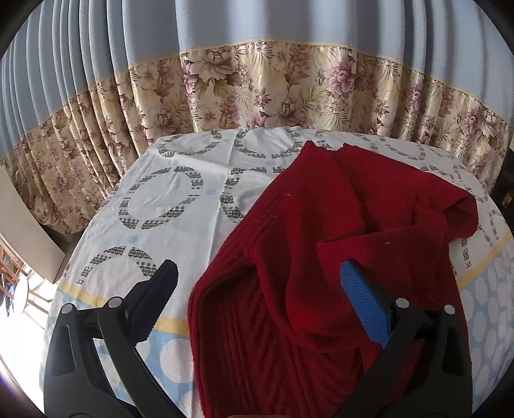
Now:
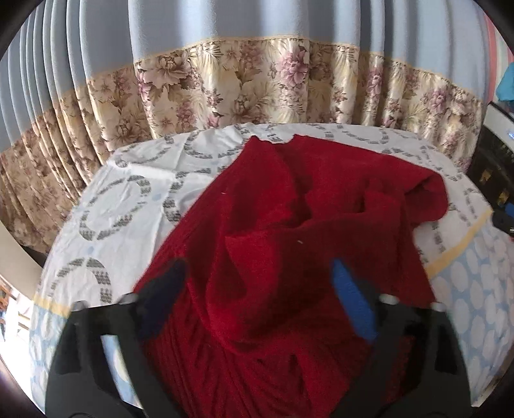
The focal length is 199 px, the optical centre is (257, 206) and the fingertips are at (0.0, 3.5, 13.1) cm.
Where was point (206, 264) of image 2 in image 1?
[282, 265]
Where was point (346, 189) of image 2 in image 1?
[404, 202]
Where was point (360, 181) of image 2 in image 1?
[412, 196]
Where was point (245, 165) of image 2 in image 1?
[305, 168]
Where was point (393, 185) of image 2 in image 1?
[437, 202]
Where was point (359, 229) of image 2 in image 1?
[419, 239]
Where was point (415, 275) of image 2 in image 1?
[449, 285]
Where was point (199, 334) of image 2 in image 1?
[266, 333]
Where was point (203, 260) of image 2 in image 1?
[277, 261]
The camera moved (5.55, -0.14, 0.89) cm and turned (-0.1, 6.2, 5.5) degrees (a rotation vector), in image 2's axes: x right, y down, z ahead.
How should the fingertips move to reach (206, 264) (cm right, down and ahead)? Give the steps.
In image 1: (282, 265)
Lens distortion: small
With the camera's turn undone = (282, 265) rotated by (0.1, -6.2, -5.5) degrees = (266, 262)
Disparity in x = 266 − 206 = 60 px
Pixels from centre = 266 − 257 = 9 px
Depth = (focal length × move right − pixels from centre × move ahead) / disparity = (199 × 5.55 − 9 × 0.89) / 60 = (1104.45 − 8.01) / 60 = 1096.44 / 60 = 18.3 cm
Right of the camera ≈ -4.9 cm
Down from the camera ≈ 5.6 cm
From the fingertips = (right, down, depth) − fingertips = (-4.9, 5.6, 18.3) − (0.0, 3.5, 13.1) = (-4.9, 2.1, 5.2) cm
Between the fingers? no
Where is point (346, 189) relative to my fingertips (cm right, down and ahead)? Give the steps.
In image 1: (404, 202)
Lens distortion: too large to triangulate
Depth by eye ≈ 20.5 cm
Right of the camera ≈ 9.9 cm
Down from the camera ≈ -1.9 cm
From the fingertips = (right, down, depth) − fingertips = (9.9, -1.9, 20.5) − (0.0, 3.5, 13.1) = (9.9, -5.4, 7.4) cm
Between the fingers? no
